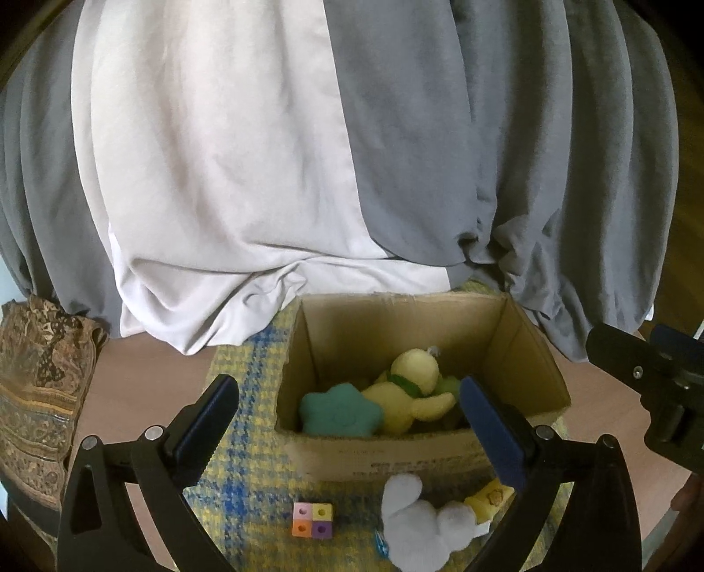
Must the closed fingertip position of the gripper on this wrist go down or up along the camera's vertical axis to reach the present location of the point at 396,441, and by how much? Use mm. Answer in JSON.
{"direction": "down", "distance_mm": 58}

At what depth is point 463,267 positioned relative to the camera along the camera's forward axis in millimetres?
514

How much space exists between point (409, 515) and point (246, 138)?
445 mm

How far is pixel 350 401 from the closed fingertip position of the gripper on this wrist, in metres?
0.122

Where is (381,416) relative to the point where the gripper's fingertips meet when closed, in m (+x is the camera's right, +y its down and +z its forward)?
(0.029, 0.073, 0.102)

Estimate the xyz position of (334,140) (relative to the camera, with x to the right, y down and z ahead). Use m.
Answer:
(-0.023, -0.241, 0.363)

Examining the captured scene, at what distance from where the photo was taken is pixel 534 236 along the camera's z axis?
0.338 meters

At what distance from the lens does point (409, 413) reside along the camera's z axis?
255mm

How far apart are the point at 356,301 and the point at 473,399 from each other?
0.185 metres

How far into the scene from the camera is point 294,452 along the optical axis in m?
0.176

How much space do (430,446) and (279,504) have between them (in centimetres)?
19.3

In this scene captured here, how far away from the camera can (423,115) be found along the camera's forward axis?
0.279m

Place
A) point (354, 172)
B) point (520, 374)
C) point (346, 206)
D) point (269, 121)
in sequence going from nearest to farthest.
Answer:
point (520, 374), point (269, 121), point (354, 172), point (346, 206)

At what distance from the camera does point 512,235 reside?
0.362 metres

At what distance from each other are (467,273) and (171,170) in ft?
1.798

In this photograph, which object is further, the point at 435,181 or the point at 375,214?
the point at 375,214

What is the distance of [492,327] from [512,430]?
25.4 cm

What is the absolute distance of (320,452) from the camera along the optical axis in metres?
0.172

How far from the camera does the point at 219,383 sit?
0.095 m

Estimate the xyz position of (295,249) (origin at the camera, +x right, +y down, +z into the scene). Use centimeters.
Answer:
(-9.0, -8.2, 44.7)

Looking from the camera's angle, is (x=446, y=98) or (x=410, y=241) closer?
(x=446, y=98)

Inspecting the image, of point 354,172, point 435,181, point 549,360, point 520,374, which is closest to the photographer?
point 549,360

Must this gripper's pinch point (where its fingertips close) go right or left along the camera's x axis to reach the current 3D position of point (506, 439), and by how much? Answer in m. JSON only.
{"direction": "right", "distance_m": 0.050}

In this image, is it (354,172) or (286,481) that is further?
(354,172)

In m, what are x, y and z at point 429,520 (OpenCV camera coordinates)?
(0.071, 0.195, 0.171)

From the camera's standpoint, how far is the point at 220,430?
8.5cm

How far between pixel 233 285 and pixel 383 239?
268 millimetres
